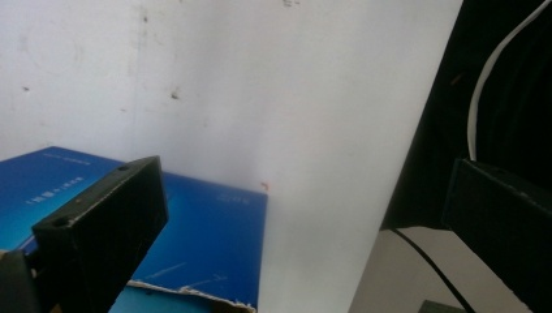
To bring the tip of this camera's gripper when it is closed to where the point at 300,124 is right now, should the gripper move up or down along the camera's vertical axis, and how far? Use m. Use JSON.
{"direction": "up", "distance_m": 0.042}

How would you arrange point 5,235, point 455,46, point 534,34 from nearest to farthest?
1. point 5,235
2. point 534,34
3. point 455,46

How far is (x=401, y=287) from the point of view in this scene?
1.167m

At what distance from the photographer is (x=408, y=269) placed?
113.9 centimetres

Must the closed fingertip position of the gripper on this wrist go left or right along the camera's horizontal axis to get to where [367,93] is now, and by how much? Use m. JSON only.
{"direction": "right", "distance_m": 0.085}

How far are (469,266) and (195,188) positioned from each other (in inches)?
49.55

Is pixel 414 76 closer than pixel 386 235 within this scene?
Yes

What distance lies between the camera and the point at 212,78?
287 mm

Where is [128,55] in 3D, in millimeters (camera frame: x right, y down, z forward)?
(-148, -101, 281)

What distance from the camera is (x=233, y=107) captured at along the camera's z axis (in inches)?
11.65

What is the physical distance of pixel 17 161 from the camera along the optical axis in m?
0.259

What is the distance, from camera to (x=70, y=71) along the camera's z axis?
0.285 metres

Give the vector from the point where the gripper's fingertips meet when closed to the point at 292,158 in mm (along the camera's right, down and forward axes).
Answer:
(8, -6, 199)

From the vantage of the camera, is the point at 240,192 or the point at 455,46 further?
the point at 455,46

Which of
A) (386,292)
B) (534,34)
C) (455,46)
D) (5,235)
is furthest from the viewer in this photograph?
(386,292)

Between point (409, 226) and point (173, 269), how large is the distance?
42.0 centimetres

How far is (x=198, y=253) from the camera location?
0.200m

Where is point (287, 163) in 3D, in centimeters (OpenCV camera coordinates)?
(1.2, 0.8, 31.4)

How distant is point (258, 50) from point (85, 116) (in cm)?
19.7

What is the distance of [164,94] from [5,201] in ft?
0.505

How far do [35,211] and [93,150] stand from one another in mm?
126

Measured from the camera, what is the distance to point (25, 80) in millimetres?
288

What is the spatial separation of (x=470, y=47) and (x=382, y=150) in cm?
21.6

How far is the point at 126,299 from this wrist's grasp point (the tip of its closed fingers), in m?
0.137

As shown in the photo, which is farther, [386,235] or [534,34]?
[386,235]

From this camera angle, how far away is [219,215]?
0.254 meters

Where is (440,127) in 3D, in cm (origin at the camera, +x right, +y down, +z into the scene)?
(23.7, -4.3, 40.6)
